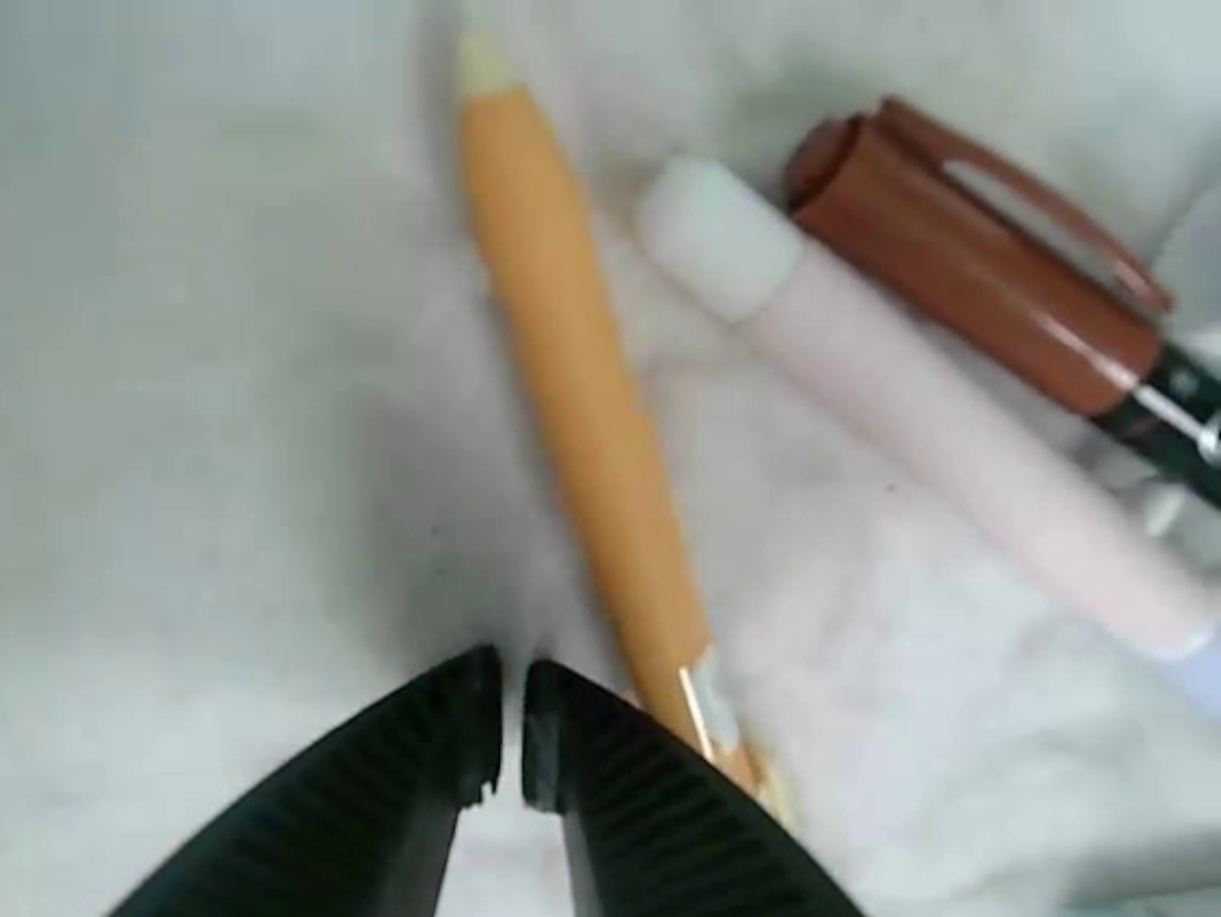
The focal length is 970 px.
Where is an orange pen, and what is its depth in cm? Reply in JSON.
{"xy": [585, 456], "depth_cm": 11.8}
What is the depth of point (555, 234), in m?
0.109
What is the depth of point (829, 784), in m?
0.141
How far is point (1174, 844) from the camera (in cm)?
14.7
